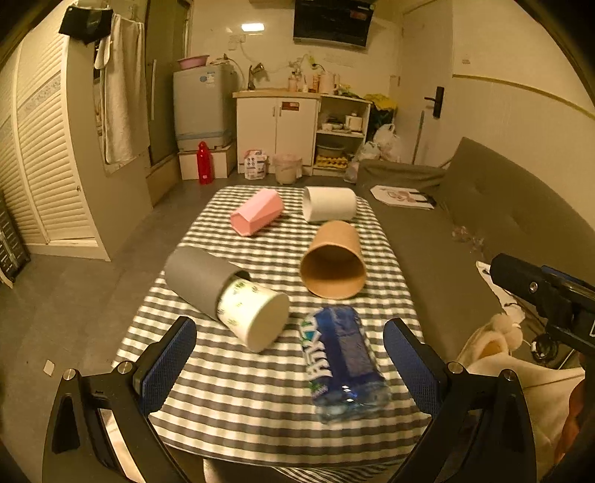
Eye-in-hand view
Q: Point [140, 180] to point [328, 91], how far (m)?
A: 1.755 m
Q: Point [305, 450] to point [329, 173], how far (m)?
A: 2.196 m
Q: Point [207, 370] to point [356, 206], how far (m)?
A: 0.392 m
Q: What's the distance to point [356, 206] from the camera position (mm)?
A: 446 mm
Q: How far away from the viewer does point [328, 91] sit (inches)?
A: 66.8 in
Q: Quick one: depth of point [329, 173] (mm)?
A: 2095 mm
